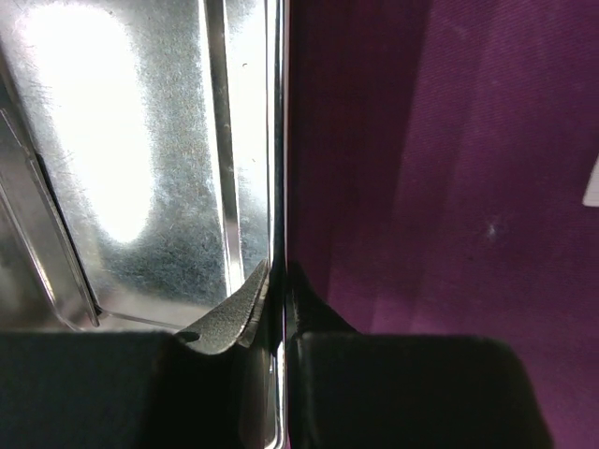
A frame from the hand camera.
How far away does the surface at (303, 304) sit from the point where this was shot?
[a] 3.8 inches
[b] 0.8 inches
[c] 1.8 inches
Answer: a
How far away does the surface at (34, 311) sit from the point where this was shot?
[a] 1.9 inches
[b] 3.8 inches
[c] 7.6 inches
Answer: c
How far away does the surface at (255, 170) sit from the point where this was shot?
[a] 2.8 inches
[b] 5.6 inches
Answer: b
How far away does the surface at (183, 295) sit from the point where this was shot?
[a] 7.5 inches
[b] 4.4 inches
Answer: a
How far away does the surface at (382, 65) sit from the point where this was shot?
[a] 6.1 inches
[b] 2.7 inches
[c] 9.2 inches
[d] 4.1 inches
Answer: d
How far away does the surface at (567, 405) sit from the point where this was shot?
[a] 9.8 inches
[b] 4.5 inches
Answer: b
